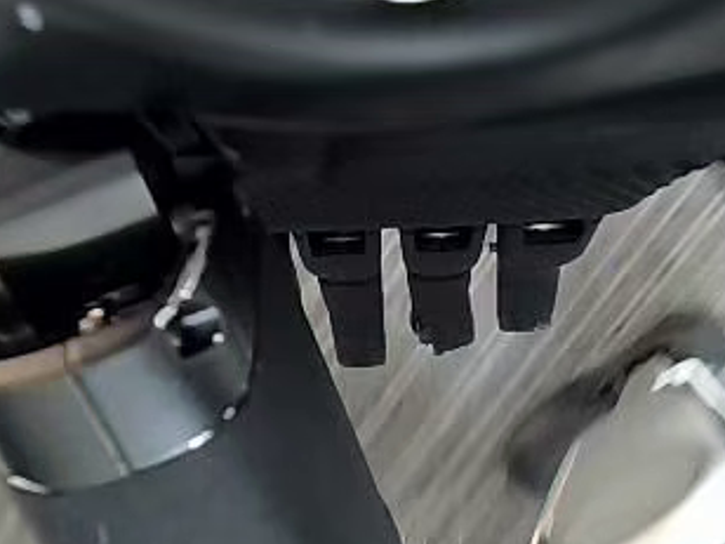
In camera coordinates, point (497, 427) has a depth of 0.572 m.
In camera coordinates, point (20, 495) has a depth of 0.060 m.
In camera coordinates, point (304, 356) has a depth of 0.072 m.
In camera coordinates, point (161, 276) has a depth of 0.061 m.
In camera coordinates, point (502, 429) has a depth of 0.571 m.
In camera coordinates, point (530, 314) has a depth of 0.152 m.
